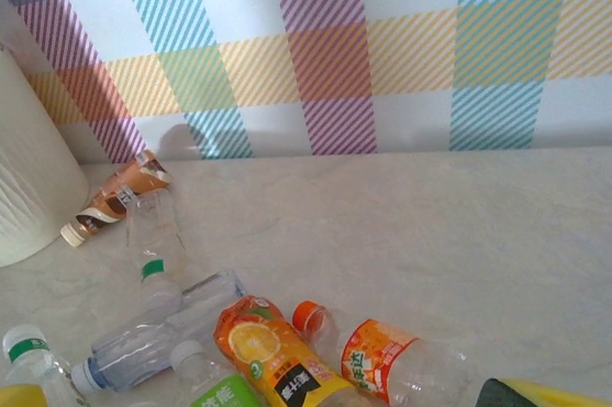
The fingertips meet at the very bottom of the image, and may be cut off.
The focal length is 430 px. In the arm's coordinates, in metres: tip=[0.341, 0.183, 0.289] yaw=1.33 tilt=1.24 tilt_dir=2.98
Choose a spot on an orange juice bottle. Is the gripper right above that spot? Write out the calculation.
Orange juice bottle: at (282, 372)
Where the gripper would land: below the image
Error right in the image ≈ -0.036 m
Error up in the image ≈ 0.121 m
Image right, in the arm's axes = (cos(yaw), sin(yaw)) = (cos(1.33), sin(1.33)) = (0.238, 0.971)
Image up, in the arm's axes = (-sin(yaw), cos(yaw)) = (-0.971, 0.238)
Move = error right × image right + error up × image up = -0.036 × (0.238, 0.971) + 0.121 × (-0.971, 0.238) = (-0.126, -0.006) m
Goal = tip + move = (0.341, 0.183) + (-0.126, -0.006) = (0.215, 0.177) m
Distance to move = √((-0.126)² + (-0.006)²) = 0.126 m
Lined up (within 0.02 m)? 0.126 ≥ 0.02, so no
